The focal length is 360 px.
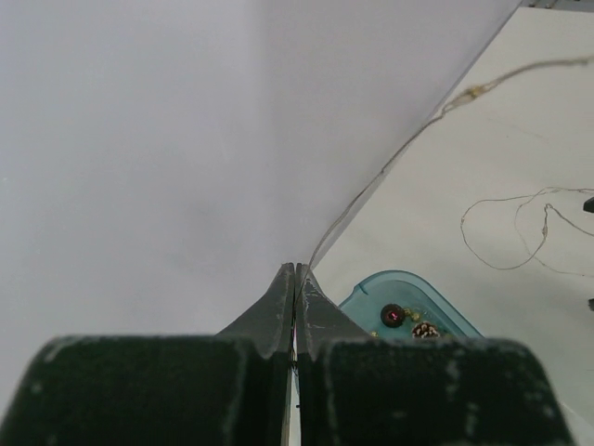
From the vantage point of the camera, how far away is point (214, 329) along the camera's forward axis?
0.665 m

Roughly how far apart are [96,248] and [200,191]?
14.9 centimetres

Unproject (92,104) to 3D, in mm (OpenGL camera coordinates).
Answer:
(-218, 127, -376)

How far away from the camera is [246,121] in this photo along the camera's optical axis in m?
0.486

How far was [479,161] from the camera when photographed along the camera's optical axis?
59.1 centimetres

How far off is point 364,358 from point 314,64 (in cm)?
52.1

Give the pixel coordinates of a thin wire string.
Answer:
[390,160]

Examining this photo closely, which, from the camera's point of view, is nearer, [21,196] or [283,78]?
[21,196]

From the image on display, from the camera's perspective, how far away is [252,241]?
0.606 m

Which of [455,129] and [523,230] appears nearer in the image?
[523,230]

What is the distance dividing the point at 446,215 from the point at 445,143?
5.45 inches

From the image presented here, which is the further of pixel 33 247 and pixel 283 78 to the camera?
pixel 283 78

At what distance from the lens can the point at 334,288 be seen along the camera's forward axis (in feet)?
2.091

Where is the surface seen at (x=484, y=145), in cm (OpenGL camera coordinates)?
(30.6, 13.3, -59.6)

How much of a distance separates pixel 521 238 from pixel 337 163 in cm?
30.1

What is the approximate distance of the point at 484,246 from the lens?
0.539 m

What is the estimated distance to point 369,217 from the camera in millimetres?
673

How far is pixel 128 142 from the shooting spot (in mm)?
416
